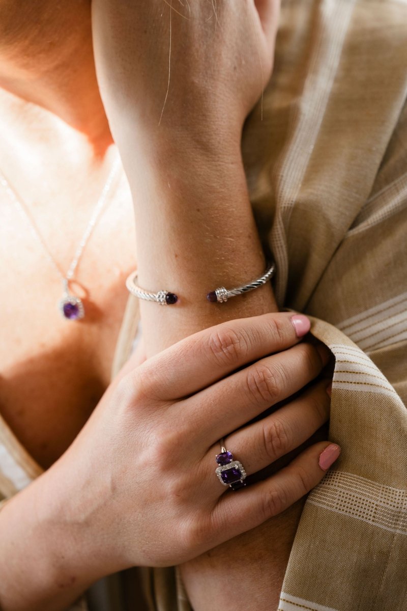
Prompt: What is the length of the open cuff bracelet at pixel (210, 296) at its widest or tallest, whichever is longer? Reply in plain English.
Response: I'd guess 6.1cm.

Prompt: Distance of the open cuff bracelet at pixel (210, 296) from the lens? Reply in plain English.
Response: Estimated at 27.6cm.

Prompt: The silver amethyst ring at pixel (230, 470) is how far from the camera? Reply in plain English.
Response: About 25.8cm from the camera.

